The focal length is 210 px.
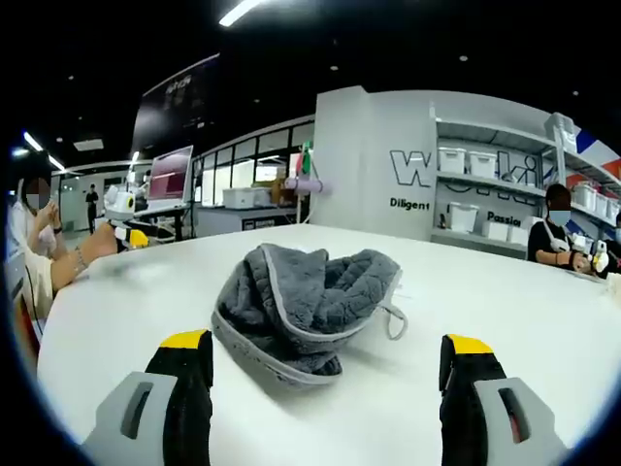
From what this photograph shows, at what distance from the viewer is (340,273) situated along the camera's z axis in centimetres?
29.8

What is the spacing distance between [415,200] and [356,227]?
0.88 metres

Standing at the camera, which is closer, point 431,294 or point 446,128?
point 431,294

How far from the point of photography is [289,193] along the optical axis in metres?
2.96

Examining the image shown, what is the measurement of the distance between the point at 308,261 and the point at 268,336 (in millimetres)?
139

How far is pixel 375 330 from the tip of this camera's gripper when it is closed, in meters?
0.13

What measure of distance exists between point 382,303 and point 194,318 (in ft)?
0.77

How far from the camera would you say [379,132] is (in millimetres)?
2412

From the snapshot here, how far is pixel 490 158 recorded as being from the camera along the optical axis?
130.2 cm

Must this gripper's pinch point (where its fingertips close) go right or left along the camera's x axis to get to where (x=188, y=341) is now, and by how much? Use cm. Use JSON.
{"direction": "left", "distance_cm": 8.1}

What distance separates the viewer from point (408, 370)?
161 millimetres

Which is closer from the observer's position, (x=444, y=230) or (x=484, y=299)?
(x=484, y=299)

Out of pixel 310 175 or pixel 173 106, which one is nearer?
pixel 173 106

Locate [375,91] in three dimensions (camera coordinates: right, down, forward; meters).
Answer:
(0.756, -2.199, 2.328)

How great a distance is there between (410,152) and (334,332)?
267.7 centimetres

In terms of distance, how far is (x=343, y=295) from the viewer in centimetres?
21.2

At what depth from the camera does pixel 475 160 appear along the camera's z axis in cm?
140.7

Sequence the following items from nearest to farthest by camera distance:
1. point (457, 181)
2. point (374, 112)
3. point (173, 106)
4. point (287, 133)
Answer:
point (173, 106) < point (457, 181) < point (374, 112) < point (287, 133)

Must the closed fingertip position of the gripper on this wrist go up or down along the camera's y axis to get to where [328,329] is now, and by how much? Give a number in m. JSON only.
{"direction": "down", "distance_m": 0.026}

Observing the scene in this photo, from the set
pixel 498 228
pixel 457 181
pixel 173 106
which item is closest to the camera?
pixel 173 106

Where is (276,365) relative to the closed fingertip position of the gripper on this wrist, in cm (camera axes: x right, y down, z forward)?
(-4.7, 3.8, 0.5)

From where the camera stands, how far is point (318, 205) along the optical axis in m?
2.90

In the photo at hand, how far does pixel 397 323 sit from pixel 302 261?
163 millimetres

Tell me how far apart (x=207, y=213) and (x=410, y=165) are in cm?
279.7

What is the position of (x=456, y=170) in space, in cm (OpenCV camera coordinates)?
(125.6, -68.1, 155.0)

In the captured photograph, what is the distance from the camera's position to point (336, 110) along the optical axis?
2.54 metres

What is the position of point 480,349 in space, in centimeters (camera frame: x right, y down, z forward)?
(7.8, 5.3, 6.9)
